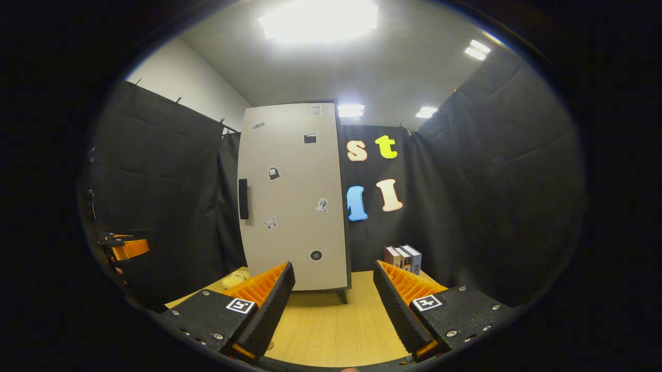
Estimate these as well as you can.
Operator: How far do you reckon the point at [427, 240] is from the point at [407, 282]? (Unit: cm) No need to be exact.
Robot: 55cm
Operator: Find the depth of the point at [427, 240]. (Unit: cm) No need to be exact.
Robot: 52cm
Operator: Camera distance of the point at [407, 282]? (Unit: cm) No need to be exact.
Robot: 9cm
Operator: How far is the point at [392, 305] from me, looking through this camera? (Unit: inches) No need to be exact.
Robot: 3in
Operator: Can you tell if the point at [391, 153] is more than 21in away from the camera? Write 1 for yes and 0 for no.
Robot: 1
